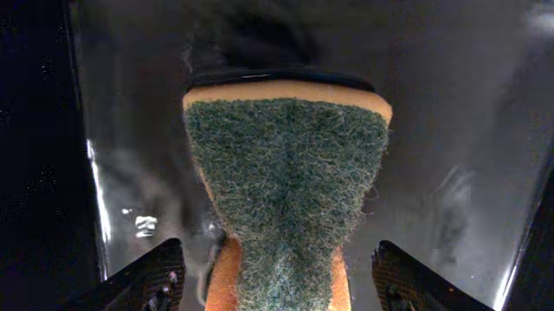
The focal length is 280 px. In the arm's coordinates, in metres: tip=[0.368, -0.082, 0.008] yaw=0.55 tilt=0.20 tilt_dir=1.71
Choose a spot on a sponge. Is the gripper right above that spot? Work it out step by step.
Sponge: pixel (286, 190)
Spot straight below the gripper: (276, 254)
Offset right in the picture ≈ 0.002 m
Offset up in the picture ≈ 0.025 m
Picture right, in the arm's axes = (cos(yaw), sin(yaw)) = (cos(0.55), sin(0.55)) = (0.853, 0.523)
Picture up, in the arm's axes = (-sin(yaw), cos(yaw)) = (-0.523, 0.853)
Move = offset right * picture right + offset up * picture up = 0.002 * (0.853, 0.523) + 0.025 * (-0.523, 0.853) = (-0.011, 0.022) m
Target = tip + move = (0.368, -0.082) + (-0.011, 0.022) = (0.357, -0.060) m
Length of the move = sqrt((-0.011)^2 + 0.022^2) = 0.025 m
Lined up (within 0.02 m)? 0.025 >= 0.02, so no
